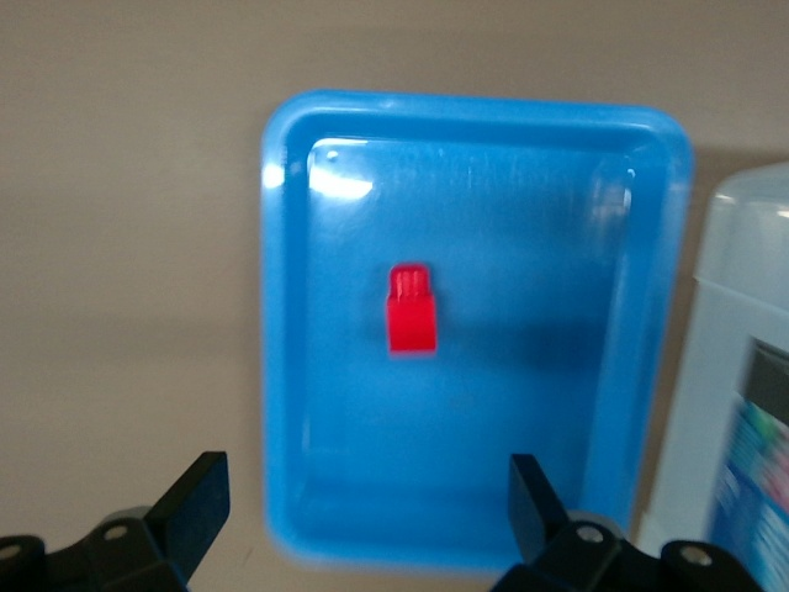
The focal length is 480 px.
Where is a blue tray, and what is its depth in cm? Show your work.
Pixel: (540, 210)
Edge pixels: (457, 568), (480, 98)
Apparent size = sqrt((480 - 457)^2 + (568 - 98)^2) = 471 px
Physical size ≈ 33.4 cm
Distance from the camera = focal length * physical size / apparent size = 480 * 33.4 / 471 = 34.0 cm
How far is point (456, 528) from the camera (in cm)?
37.7
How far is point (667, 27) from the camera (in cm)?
30.4
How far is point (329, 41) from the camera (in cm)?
31.0
